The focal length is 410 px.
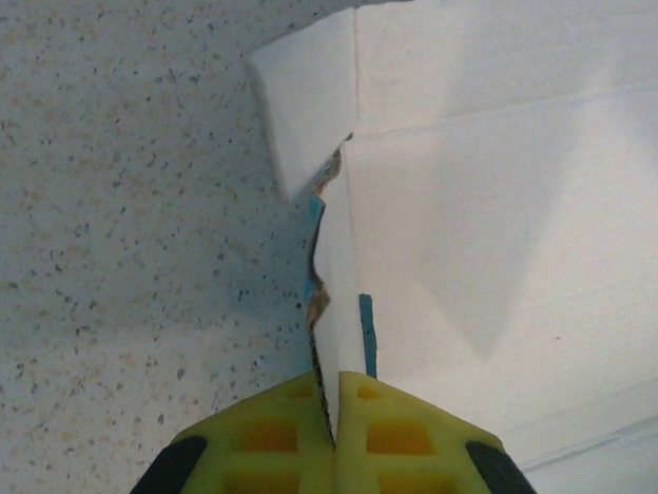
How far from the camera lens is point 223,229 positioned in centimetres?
17.3

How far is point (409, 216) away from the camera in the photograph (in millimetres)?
182

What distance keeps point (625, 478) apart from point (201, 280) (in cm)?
21.0

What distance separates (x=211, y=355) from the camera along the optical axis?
167 mm

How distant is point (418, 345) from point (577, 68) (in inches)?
6.03

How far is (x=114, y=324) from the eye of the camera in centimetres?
16.3

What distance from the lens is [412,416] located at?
0.233ft

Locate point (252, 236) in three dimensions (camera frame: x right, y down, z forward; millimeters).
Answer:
(-32, -4, 175)

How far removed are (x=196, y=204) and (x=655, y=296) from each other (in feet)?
0.72

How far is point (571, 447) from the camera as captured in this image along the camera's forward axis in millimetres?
185

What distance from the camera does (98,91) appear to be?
0.17 metres

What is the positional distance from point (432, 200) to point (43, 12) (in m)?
0.19

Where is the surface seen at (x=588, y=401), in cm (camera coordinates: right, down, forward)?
(12.1, 7.2, 18.9)

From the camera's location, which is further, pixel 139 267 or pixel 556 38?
pixel 556 38

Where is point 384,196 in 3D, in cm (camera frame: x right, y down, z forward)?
(2.4, -2.2, 18.0)

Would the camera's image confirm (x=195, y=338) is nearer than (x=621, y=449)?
Yes

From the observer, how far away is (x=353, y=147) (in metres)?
0.18

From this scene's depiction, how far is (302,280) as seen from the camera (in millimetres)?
175

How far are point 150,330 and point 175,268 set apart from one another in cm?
2.7

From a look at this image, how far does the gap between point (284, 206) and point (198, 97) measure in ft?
0.20

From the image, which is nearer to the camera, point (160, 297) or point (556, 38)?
point (160, 297)
